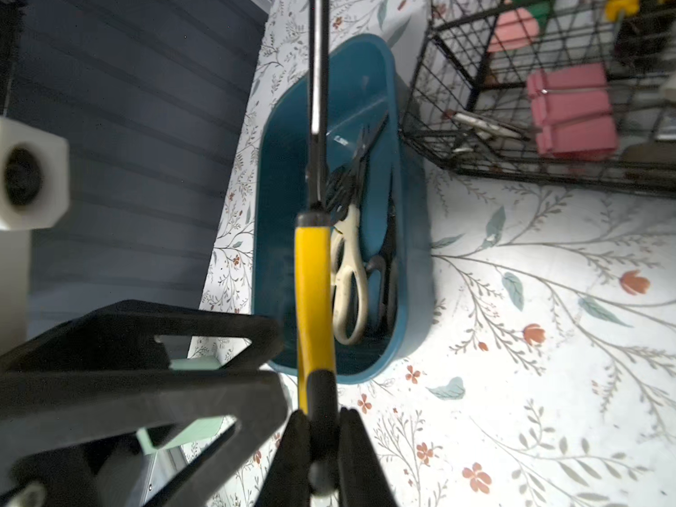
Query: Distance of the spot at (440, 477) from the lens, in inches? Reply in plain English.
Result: The depth of the spot at (440, 477) is 8.3 inches.
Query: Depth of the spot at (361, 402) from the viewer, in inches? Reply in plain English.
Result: The distance from the camera to the spot at (361, 402) is 10.4 inches.
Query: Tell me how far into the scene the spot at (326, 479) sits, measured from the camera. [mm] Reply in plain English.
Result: Measured from the camera, the spot at (326, 479) is 80 millimetres away.
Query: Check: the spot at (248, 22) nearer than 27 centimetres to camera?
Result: No
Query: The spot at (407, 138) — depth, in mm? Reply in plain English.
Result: The z-distance from the camera to the spot at (407, 138) is 187 millimetres.
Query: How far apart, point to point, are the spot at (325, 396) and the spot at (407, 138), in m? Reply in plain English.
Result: distance from the spot at (325, 396) to the spot at (407, 138) is roughly 0.152 metres
